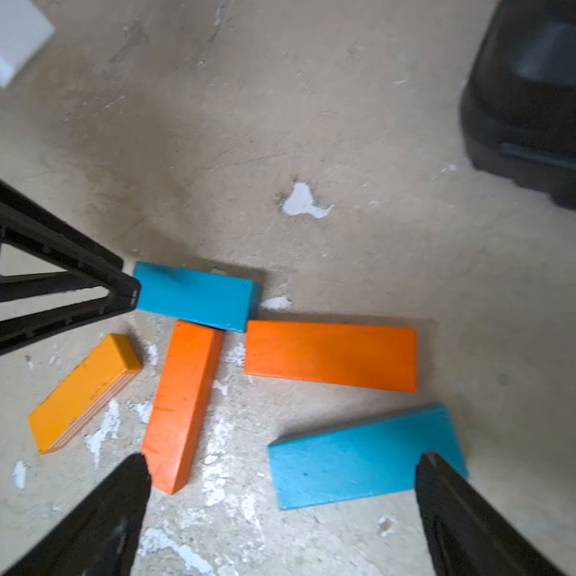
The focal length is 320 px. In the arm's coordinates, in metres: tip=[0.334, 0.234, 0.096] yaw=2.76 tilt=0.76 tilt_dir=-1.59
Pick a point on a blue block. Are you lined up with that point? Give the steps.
Blue block: at (361, 461)
Spot straight below the gripper: (328, 429)
Offset right in the image ~ 0.016 m
Offset up in the image ~ -0.012 m
Image right, in the arm's axes = (cos(yaw), sin(yaw)) = (cos(2.76), sin(2.76)) = (-0.928, 0.372)
Image up, in the arm's axes = (-sin(yaw), cos(yaw)) = (-0.372, -0.928)
Move = offset right * image right + offset up * image up = 0.016 * (-0.928, 0.372) + (-0.012) * (-0.372, -0.928) = (-0.010, 0.017) m
Target = tip + move = (0.334, 0.234) + (-0.010, 0.017) = (0.324, 0.251) m
Distance to move = sqrt((-0.010)**2 + 0.017**2) = 0.01972 m
Lined up (within 0.02 m)? 0.01972 < 0.02, so yes
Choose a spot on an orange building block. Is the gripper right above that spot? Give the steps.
Orange building block: at (111, 365)
Spot straight below the gripper: (328, 429)
Offset right in the image ~ -0.141 m
Offset up in the image ~ 0.030 m
Image right, in the arm's axes = (cos(yaw), sin(yaw)) = (cos(2.76), sin(2.76)) = (-0.928, 0.372)
Image up, in the arm's axes = (-sin(yaw), cos(yaw)) = (-0.372, -0.928)
Move = offset right * image right + offset up * image up = -0.141 * (-0.928, 0.372) + 0.030 * (-0.372, -0.928) = (0.120, -0.080) m
Target = tip + move = (0.334, 0.234) + (0.120, -0.080) = (0.454, 0.154) m
Distance to move = sqrt(0.120**2 + (-0.080)**2) = 0.144 m
Lined up (within 0.02 m)? 0.144 >= 0.02, so no
